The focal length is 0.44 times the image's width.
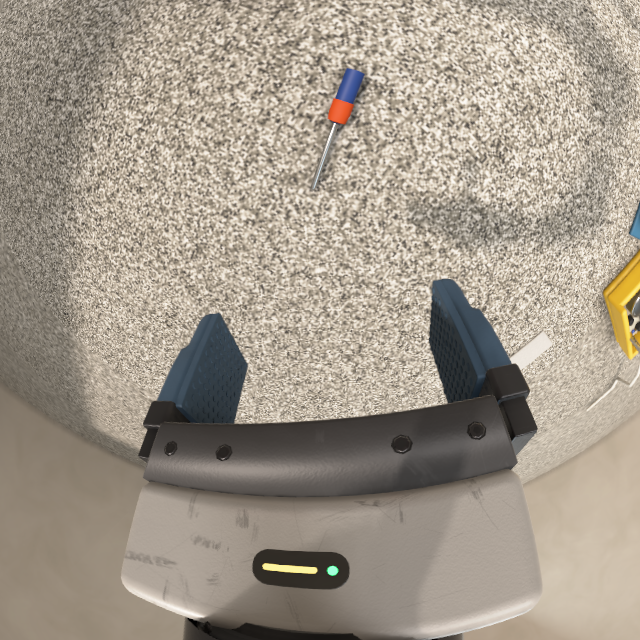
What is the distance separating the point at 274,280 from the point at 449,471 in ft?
1.746

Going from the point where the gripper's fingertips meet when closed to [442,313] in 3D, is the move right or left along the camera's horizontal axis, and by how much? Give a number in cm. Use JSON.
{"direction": "right", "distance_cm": 4.3}

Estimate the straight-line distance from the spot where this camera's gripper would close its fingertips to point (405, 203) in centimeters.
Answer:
40.0

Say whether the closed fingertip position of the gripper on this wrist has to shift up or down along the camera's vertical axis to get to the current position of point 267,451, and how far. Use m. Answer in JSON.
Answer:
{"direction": "down", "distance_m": 0.028}

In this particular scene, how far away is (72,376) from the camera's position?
857mm

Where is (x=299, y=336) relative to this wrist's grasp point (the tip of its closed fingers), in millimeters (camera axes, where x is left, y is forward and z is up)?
(51, 524, -34)

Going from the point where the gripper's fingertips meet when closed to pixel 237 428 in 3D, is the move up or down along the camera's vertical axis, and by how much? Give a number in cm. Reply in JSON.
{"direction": "down", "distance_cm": 2.5}

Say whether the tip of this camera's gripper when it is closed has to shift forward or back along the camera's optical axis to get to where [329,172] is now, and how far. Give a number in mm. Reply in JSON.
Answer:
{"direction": "forward", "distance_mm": 286}

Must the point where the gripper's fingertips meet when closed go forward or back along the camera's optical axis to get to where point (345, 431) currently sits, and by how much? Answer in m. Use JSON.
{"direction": "back", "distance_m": 0.069}

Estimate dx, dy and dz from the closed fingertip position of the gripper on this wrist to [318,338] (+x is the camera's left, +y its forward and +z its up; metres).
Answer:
(0.008, 0.526, -0.039)

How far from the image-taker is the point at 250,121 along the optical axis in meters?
0.360

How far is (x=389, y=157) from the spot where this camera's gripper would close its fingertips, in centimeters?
38.8

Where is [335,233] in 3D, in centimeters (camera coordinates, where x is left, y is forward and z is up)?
(-2.8, 48.9, 15.4)

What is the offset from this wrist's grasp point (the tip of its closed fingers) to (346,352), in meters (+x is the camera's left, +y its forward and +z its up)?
(-0.060, 0.555, -0.075)

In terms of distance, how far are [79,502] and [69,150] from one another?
1.958 m

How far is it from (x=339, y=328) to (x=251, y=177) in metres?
0.368

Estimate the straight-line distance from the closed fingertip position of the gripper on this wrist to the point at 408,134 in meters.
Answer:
0.401

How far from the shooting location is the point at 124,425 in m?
1.090

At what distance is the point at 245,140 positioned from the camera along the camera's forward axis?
38.0 centimetres

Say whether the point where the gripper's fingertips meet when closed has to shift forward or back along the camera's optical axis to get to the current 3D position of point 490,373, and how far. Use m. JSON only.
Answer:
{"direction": "back", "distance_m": 0.061}
